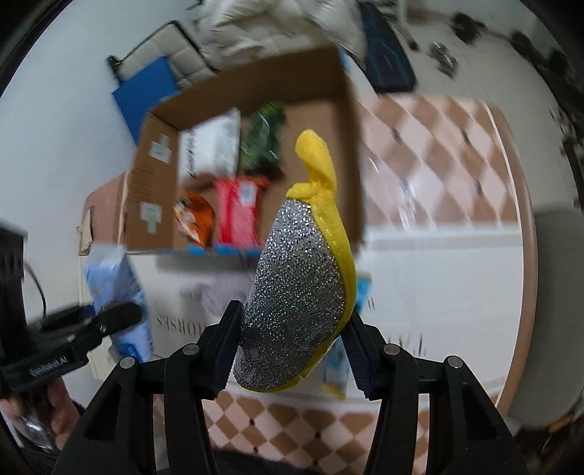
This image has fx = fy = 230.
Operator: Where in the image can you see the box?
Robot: x=153, y=190
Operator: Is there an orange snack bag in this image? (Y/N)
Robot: Y
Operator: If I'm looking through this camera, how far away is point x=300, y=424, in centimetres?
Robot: 28 centimetres
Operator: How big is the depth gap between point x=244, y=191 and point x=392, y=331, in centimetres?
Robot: 4 centimetres
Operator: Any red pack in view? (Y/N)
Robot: Y
